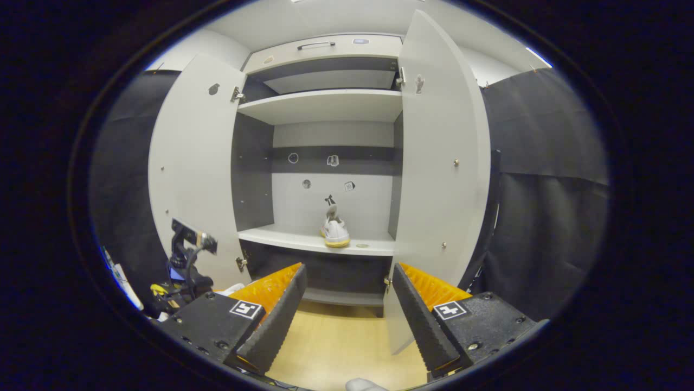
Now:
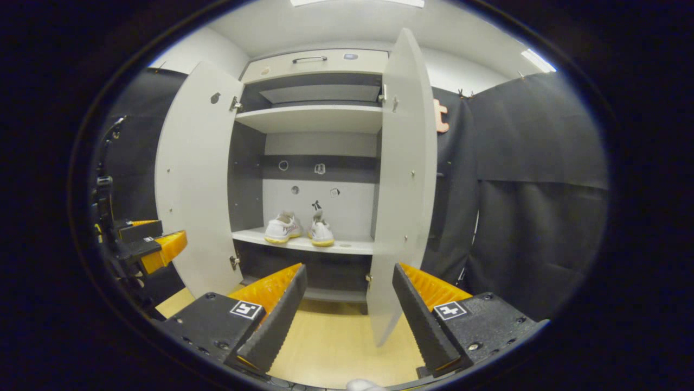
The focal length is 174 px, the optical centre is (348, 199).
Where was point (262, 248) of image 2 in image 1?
[271, 249]
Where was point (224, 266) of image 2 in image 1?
[231, 267]
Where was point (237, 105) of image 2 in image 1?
[239, 96]
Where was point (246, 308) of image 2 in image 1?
on the gripper
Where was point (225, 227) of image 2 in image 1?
[231, 226]
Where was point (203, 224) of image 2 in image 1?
[204, 225]
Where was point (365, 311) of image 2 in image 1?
[381, 314]
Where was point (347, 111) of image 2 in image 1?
[362, 96]
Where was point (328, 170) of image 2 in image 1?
[342, 162]
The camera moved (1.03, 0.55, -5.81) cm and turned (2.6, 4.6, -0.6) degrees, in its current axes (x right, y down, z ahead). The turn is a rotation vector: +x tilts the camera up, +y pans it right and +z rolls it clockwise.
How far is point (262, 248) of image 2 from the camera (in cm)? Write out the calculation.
Match in image 1: (271, 249)
Lens distortion: too large to triangulate
Estimated depth ≈ 70.1 cm
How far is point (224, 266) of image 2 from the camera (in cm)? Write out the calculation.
Match in image 1: (231, 267)
Lens distortion: too large to triangulate
Estimated depth ≈ 40.9 cm
